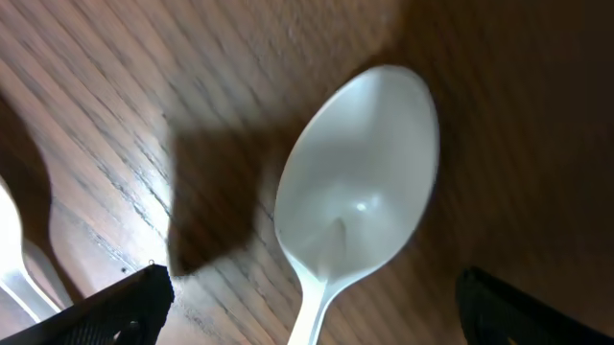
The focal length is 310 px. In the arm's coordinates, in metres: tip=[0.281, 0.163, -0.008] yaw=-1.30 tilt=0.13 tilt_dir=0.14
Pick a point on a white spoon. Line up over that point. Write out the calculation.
White spoon: pixel (357, 182)
Spot straight below the gripper: (306, 278)
Offset right in the image: about 0.014 m
Offset up in the image: about 0.032 m
Image right, in the arm's axes = (cos(yaw), sin(yaw)) = (cos(-1.30), sin(-1.30)) = (0.267, -0.964)
Image up, in the arm's axes = (-sin(yaw), cos(yaw)) = (0.964, 0.267)
Move = offset right * image right + offset up * image up = 0.014 * (0.267, -0.964) + 0.032 * (0.964, 0.267) = (0.035, -0.005) m
Goal = tip + move = (0.281, 0.163) + (0.035, -0.005) = (0.316, 0.158) m
Length of the move = sqrt(0.035^2 + (-0.005)^2) = 0.035 m
Already lined up (within 0.02 m)? 0.035 >= 0.02, so no
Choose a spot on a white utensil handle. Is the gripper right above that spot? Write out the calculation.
White utensil handle: pixel (17, 284)
Spot straight below the gripper: (306, 278)
Offset right in the image: about -0.088 m
Offset up in the image: about 0.000 m
Image right, in the arm's axes = (cos(yaw), sin(yaw)) = (cos(-1.30), sin(-1.30)) = (0.267, -0.964)
Image up, in the arm's axes = (-sin(yaw), cos(yaw)) = (0.964, 0.267)
Move = offset right * image right + offset up * image up = -0.088 * (0.267, -0.964) + 0.000 * (0.964, 0.267) = (-0.023, 0.085) m
Goal = tip + move = (0.281, 0.163) + (-0.023, 0.085) = (0.258, 0.248) m
Length of the move = sqrt((-0.023)^2 + 0.085^2) = 0.088 m
Lined up (within 0.02 m)? 0.088 >= 0.02, so no
